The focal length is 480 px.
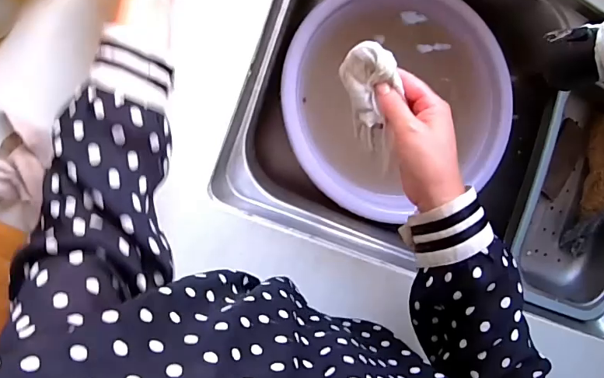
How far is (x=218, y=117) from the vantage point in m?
0.49

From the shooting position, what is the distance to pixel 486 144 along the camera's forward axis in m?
0.66

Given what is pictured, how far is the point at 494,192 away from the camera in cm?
65.3

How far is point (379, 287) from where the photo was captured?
20.98 inches

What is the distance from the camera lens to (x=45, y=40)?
18.27 inches

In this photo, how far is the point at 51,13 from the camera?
466 millimetres

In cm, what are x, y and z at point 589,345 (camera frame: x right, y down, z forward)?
(43.0, 21.8, 57.6)

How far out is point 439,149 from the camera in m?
0.37

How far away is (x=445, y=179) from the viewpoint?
0.37 m

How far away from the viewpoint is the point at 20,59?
458mm
